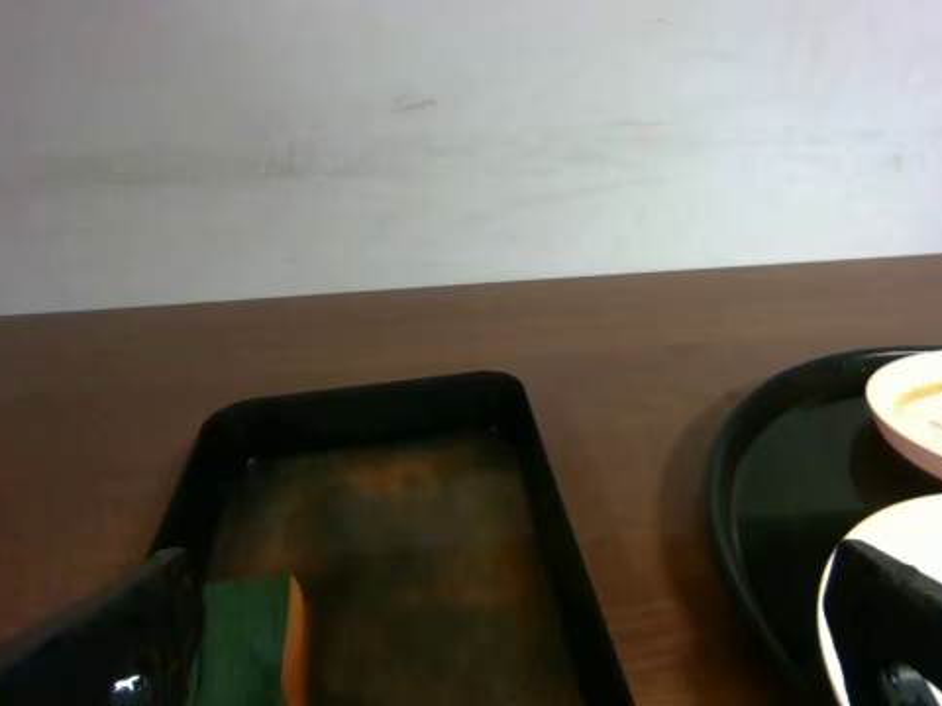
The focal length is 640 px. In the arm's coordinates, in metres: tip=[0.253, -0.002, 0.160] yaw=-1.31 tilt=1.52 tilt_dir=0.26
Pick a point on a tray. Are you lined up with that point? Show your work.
Tray: at (782, 471)
Spot straight below the gripper: below the picture
Offset right in the picture ≈ 0.149 m
Offset up in the picture ≈ 0.223 m
Picture right, in the arm's axes = (cos(yaw), sin(yaw)) = (cos(-1.31), sin(-1.31)) = (0.258, -0.966)
Picture up, in the arm's axes = (-sin(yaw), cos(yaw)) = (0.966, 0.258)
Move = offset right · picture right + offset up · picture up = 0.149 · (0.258, -0.966) + 0.223 · (0.966, 0.258) = (0.254, -0.086) m
Target = tip + move = (0.253, -0.002) + (0.254, -0.086) = (0.507, -0.088) m
Length of the move = √(0.254² + (-0.086)²) = 0.268 m
Lined up (within 0.02 m)? 0.268 ≥ 0.02, so no
